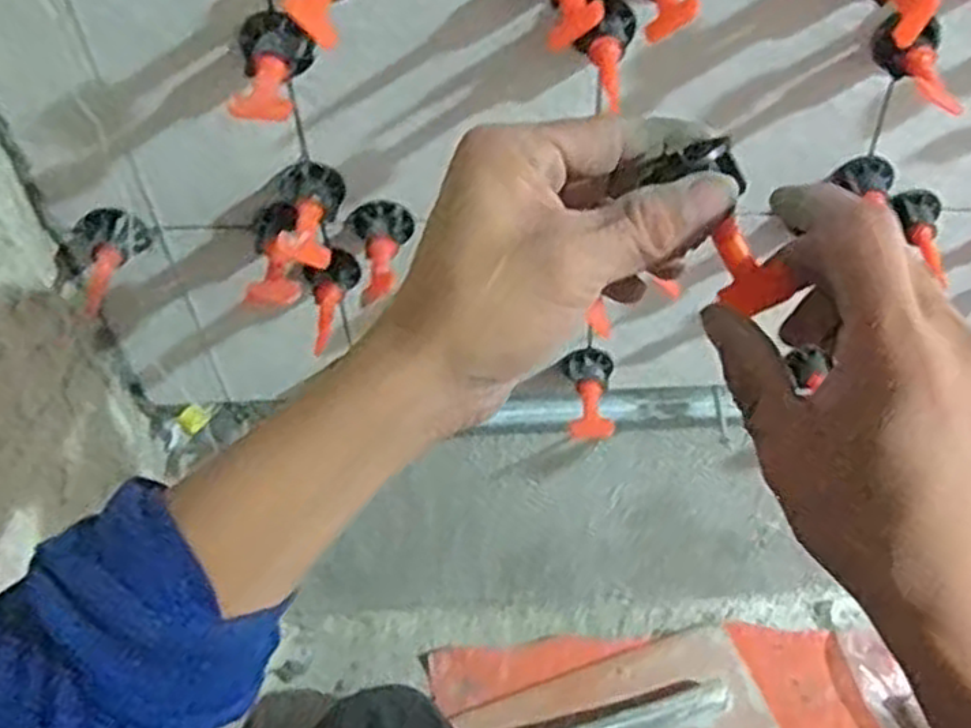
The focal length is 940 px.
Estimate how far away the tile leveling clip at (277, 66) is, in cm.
41.6
